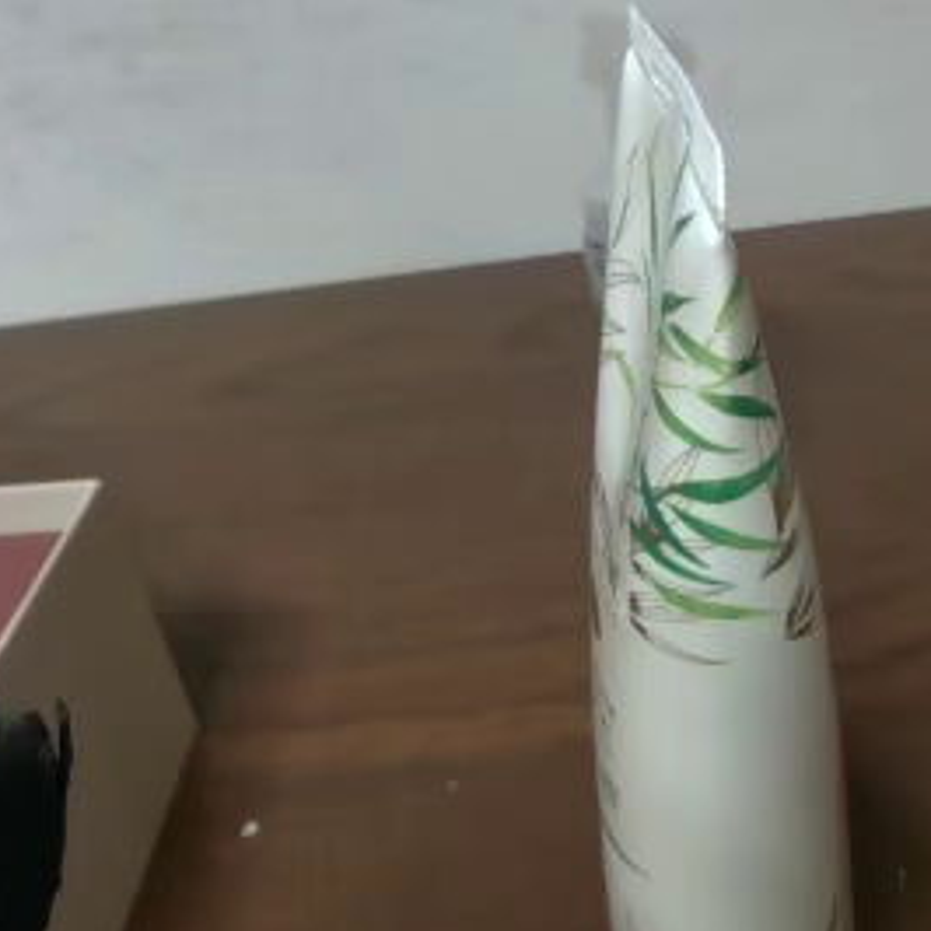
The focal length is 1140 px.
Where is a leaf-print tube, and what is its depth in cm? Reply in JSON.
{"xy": [715, 698], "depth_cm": 17.6}
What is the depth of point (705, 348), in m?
0.154
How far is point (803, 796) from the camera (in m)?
0.191
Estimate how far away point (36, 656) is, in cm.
24.6
